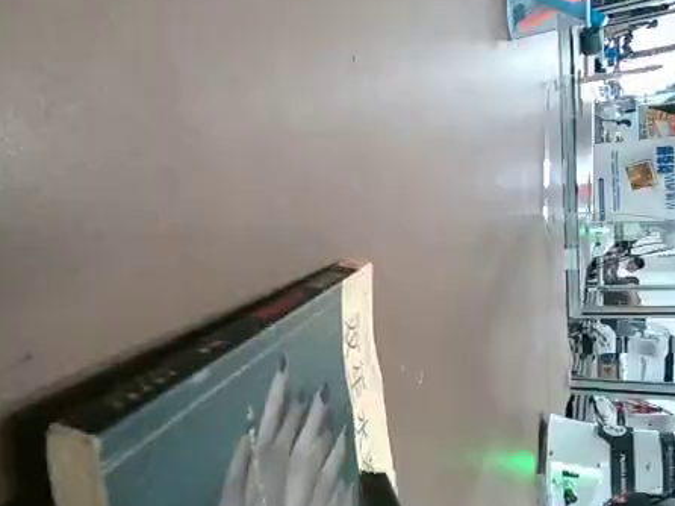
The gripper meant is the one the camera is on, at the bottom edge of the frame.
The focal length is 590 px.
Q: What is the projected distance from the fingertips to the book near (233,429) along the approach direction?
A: 0.9 centimeters
